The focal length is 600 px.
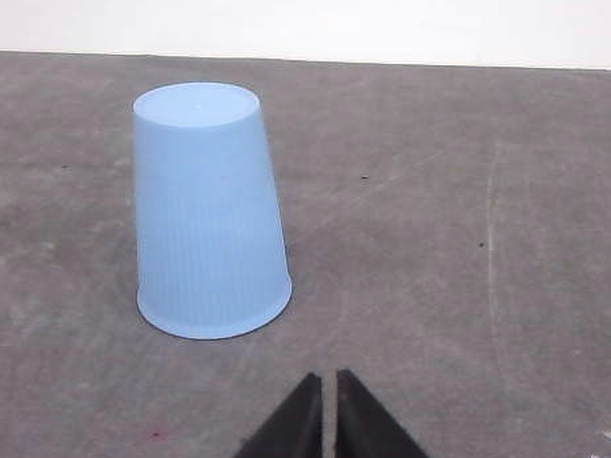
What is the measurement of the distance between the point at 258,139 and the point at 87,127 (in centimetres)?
29.8

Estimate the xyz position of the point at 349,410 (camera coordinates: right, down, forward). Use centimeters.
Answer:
(0.8, 3.2, 10.4)

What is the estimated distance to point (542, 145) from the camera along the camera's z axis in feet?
1.66

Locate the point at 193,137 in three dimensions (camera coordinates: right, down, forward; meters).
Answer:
(-0.047, -0.038, 0.258)

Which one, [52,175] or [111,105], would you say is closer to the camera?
[52,175]

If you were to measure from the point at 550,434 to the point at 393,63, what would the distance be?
52.7 cm

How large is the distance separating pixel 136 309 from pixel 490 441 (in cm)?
18.7

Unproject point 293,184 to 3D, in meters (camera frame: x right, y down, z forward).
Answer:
(-0.009, -0.033, 0.443)

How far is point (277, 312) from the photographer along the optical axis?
1.034 ft

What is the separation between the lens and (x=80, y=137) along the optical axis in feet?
1.66

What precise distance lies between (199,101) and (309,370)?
0.14 meters

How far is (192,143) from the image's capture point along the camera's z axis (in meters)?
0.26

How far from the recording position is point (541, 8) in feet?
2.16

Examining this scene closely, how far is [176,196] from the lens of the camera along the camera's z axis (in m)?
0.27

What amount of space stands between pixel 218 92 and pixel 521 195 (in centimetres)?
24.5

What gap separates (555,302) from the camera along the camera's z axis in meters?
0.33

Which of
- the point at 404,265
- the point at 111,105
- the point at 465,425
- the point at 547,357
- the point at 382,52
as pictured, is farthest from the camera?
the point at 382,52

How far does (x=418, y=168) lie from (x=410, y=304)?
0.17 meters

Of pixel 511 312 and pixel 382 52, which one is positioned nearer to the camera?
pixel 511 312

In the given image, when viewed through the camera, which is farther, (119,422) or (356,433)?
(119,422)

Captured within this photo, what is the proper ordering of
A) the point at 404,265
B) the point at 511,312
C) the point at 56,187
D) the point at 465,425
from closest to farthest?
the point at 465,425 < the point at 511,312 < the point at 404,265 < the point at 56,187

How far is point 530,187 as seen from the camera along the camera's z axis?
442 millimetres

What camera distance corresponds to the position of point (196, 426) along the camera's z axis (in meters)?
0.25
